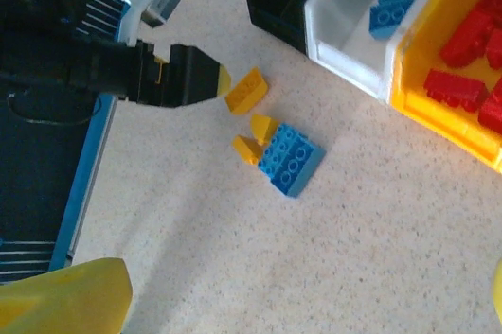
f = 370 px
**Question:** Fingertips to the yellow bin near (456, 129), what's the distance in metres? Return JSON.
**Answer:** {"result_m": 0.255}

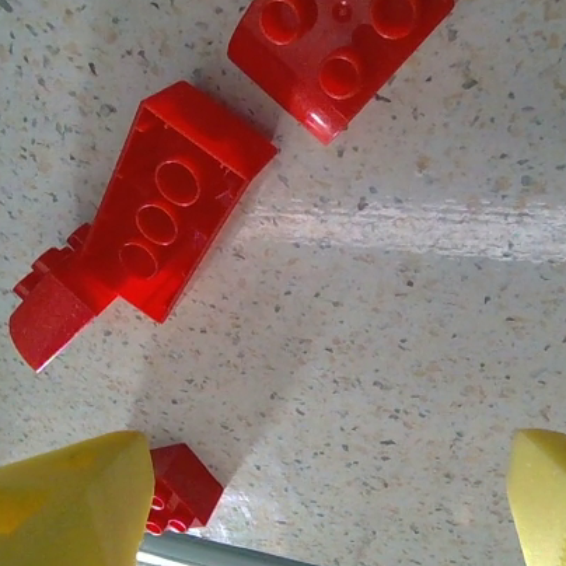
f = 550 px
**Question:** Fingertips to the red four-stud brick near (343, 21), what's the distance in metres? Return JSON.
**Answer:** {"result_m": 0.081}

